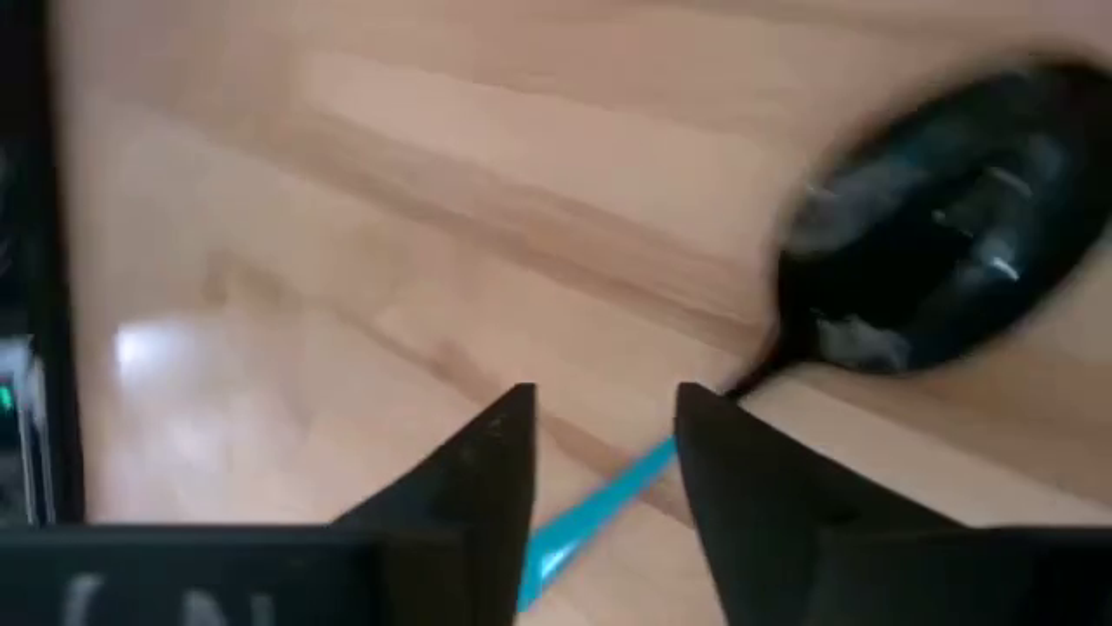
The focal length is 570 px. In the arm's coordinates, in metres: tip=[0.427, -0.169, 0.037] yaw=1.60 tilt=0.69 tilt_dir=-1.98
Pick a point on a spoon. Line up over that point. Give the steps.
Spoon: pixel (940, 244)
Spot straight below the gripper: (696, 384)
Gap right in the image ~ 0.050 m
Gap up in the image ~ 0.033 m
Image right, in the arm's axes = (cos(yaw), sin(yaw)) = (cos(1.60), sin(1.60)) = (-0.029, 1.000)
Image up, in the arm's axes = (-sin(yaw), cos(yaw)) = (-1.000, -0.029)
Move = gap right * image right + gap up * image up = 0.050 * (-0.029, 1.000) + 0.033 * (-1.000, -0.029) = (-0.034, 0.049) m
Target = tip + move = (0.427, -0.169) + (-0.034, 0.049) = (0.393, -0.120) m
Length of the move = sqrt((-0.034)**2 + 0.049**2) = 0.060 m
Lined up before the move (within 0.02 m)? 0.060 >= 0.02, so no
